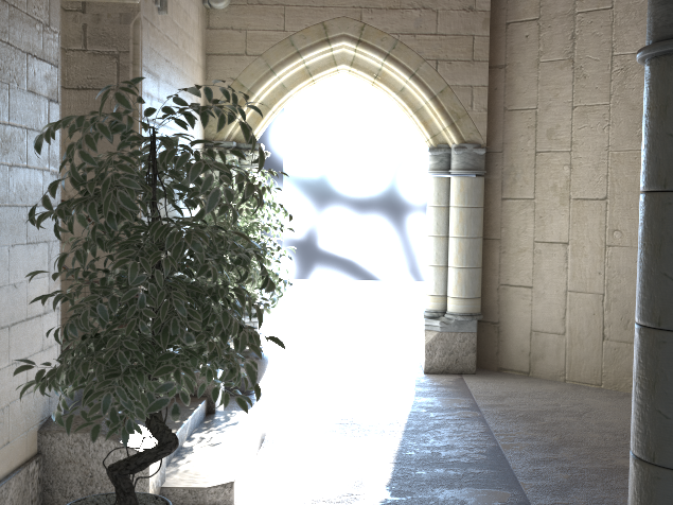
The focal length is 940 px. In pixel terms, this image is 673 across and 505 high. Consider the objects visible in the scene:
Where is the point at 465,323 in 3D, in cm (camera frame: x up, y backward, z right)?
(-54, -714, 99)

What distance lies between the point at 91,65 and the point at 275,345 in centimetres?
399

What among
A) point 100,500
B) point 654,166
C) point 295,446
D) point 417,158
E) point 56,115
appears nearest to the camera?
point 654,166

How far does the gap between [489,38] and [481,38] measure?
56 millimetres

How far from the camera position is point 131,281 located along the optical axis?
8.46 feet

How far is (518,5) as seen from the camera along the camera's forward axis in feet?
23.4

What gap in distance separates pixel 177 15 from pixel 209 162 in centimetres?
334

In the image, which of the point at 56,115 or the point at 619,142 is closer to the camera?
the point at 56,115

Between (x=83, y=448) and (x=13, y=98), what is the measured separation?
1.31 meters

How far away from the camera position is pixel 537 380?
694cm

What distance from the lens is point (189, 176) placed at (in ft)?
8.66

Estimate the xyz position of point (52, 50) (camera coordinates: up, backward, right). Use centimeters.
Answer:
(78, -372, -109)

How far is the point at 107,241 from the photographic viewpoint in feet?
9.67

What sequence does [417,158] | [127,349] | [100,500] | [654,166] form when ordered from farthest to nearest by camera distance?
[417,158] > [100,500] > [127,349] > [654,166]

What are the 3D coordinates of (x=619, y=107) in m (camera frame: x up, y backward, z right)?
(1.02, -6.51, 1.99)

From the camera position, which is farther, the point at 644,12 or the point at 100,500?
the point at 644,12

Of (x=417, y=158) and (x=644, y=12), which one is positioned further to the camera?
(x=417, y=158)

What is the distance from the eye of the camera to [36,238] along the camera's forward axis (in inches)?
141

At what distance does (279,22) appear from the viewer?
711cm

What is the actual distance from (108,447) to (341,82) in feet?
19.4

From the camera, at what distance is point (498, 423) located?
5489 millimetres

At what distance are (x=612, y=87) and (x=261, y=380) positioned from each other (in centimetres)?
319

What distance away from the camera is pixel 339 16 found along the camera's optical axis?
7.09 meters
